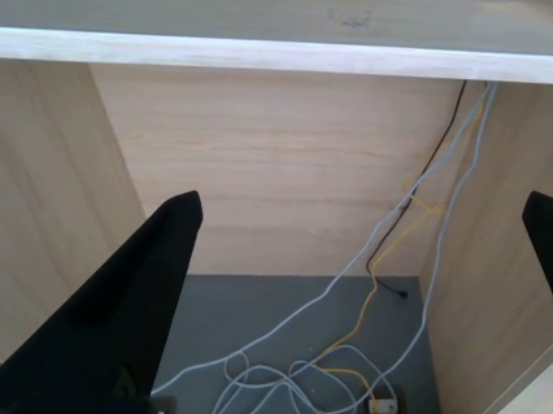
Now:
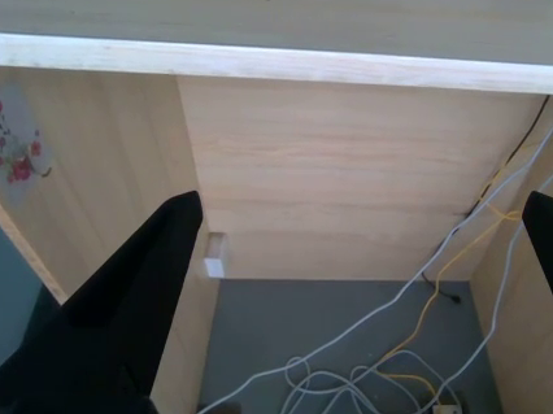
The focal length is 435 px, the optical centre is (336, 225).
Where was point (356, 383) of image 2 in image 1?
[293, 377]
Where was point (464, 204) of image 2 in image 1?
[398, 197]
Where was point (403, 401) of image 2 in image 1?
[339, 395]
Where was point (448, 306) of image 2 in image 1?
[395, 302]
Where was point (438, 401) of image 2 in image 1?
[371, 395]
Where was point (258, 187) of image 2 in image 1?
[191, 181]
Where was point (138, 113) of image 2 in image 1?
[28, 104]
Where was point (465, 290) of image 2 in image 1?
[413, 285]
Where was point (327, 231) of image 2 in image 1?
[267, 226]
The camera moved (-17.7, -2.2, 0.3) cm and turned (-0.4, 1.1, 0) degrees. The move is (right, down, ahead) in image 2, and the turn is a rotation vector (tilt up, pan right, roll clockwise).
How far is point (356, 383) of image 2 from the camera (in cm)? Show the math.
In image 1: (293, 377)
Lens distortion: small
With the camera's turn undone = (293, 377) rotated by (0.4, -1.1, 0) degrees = (285, 374)
Parallax in x = 285 - 356 = -71 px
Pixels from centre = 285 - 336 = -51 px
Depth = (focal length * move right - pixels from centre * move ahead) / parallax = (435 * (-17.7) - (-51) * 0.3) / (-71) = (-7699.5 - (-15.3)) / (-71) = -7684.2 / (-71) = 108.2 cm
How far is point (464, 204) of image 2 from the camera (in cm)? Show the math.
In image 1: (398, 197)
Lens distortion: small
With the camera's turn undone = (398, 197) rotated by (0.4, -1.1, 0) degrees = (390, 194)
Parallax in x = 390 - 464 = -74 px
Pixels from centre = 390 - 336 = 54 px
Depth = (focal length * move right - pixels from centre * move ahead) / parallax = (435 * (-17.7) - 54 * 0.3) / (-74) = (-7699.5 - 16.2) / (-74) = -7715.7 / (-74) = 104.3 cm
